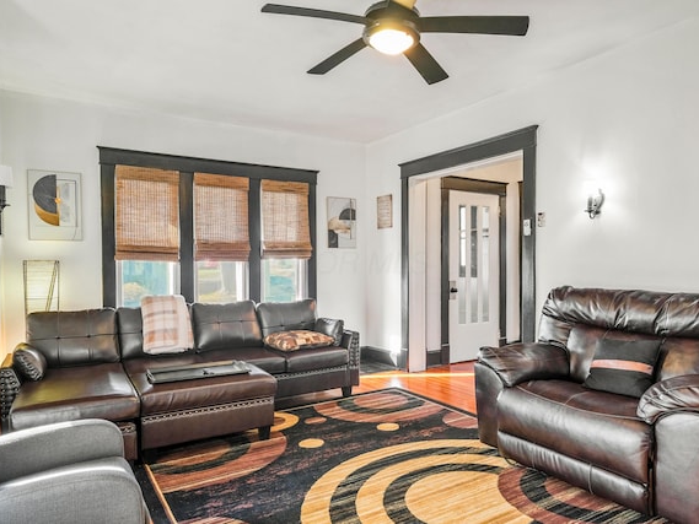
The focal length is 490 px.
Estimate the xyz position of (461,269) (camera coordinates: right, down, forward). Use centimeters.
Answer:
(142, 9, 619)

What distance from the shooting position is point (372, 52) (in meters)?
3.56

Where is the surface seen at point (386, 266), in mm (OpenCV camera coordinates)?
(461, 61, 6101)

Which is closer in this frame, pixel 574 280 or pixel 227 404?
pixel 227 404

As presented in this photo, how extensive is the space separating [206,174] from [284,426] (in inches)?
113

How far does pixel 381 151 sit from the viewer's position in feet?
20.2

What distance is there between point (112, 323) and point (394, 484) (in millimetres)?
2755

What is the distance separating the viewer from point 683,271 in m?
3.25

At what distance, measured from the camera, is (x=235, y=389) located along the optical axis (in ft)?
10.9

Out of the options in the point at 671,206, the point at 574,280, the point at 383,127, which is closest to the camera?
the point at 671,206

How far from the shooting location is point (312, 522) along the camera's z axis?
2.39m

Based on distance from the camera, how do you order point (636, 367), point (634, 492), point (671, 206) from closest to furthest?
point (634, 492), point (636, 367), point (671, 206)

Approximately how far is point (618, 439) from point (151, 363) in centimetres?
330

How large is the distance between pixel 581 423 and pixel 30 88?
4.99 meters

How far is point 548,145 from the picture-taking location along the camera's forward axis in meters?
4.12

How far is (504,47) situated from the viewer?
11.5 ft

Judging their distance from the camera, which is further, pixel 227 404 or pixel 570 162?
pixel 570 162

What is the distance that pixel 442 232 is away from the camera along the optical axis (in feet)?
19.7

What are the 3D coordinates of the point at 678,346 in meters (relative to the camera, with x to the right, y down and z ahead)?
(1.89, 0.49, 2.79)

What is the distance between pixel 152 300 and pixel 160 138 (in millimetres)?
1749

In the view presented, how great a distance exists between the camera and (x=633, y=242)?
11.6 ft

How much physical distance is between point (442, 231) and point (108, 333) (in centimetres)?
383
